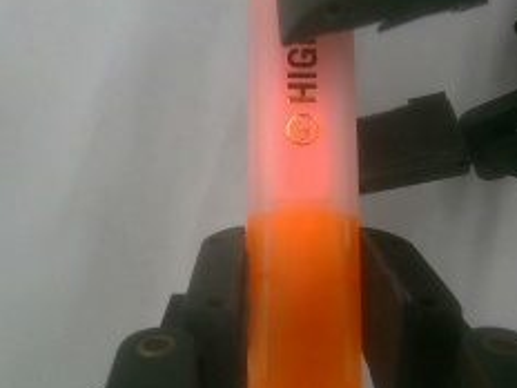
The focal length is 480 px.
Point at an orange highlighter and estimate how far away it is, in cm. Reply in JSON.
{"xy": [304, 353], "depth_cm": 8.0}
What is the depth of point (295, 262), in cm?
8.2
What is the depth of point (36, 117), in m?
0.178
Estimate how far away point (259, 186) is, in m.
0.085
